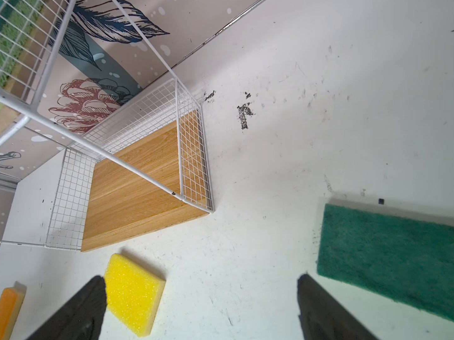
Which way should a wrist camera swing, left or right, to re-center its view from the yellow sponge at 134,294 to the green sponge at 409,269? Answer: right
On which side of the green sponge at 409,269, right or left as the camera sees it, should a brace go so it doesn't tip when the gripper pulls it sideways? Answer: left
